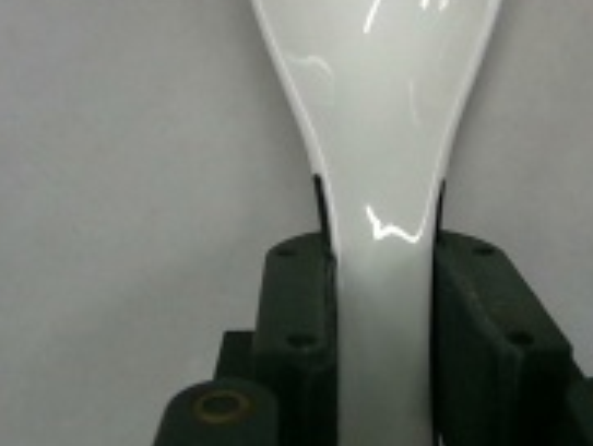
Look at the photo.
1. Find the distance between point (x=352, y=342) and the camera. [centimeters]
9.1 centimeters
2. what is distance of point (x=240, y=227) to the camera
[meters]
0.118 meters
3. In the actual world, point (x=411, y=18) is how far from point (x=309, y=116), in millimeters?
20 millimeters
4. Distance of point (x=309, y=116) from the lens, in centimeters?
9.6 centimeters
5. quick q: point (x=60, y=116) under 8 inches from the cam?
yes
